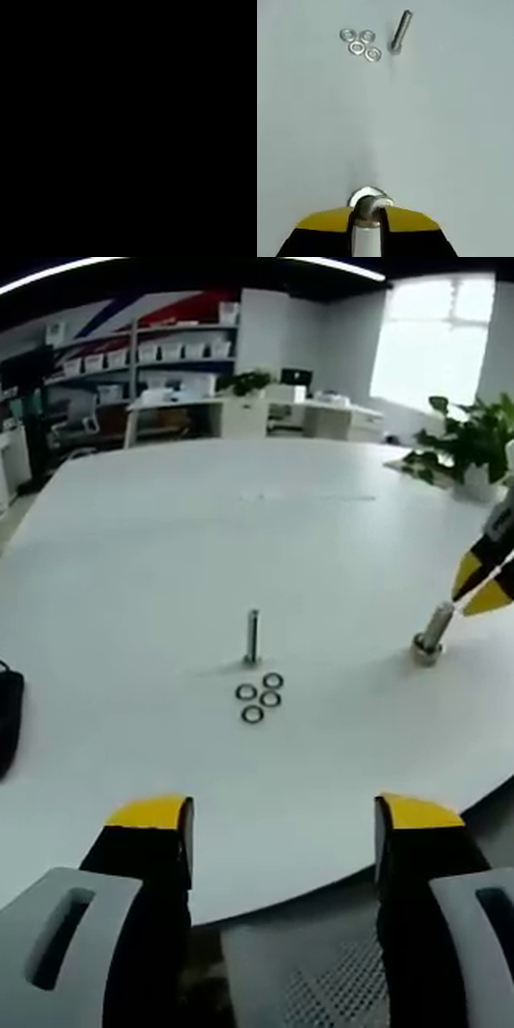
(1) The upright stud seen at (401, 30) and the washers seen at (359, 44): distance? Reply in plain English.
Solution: Measured point to point, the upright stud seen at (401, 30) and the washers seen at (359, 44) are 5.5 centimetres apart.
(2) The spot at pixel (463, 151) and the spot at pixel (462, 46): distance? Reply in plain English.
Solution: Measured point to point, the spot at pixel (463, 151) and the spot at pixel (462, 46) are 15.1 centimetres apart.
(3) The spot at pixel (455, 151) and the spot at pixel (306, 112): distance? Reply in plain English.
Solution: Measured point to point, the spot at pixel (455, 151) and the spot at pixel (306, 112) are 16.0 centimetres apart.
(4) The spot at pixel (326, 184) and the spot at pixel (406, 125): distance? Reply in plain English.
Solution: Measured point to point, the spot at pixel (326, 184) and the spot at pixel (406, 125) are 9.9 centimetres apart.
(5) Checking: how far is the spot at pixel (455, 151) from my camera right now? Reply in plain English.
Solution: From the lens, the spot at pixel (455, 151) is about 23.9 centimetres away.
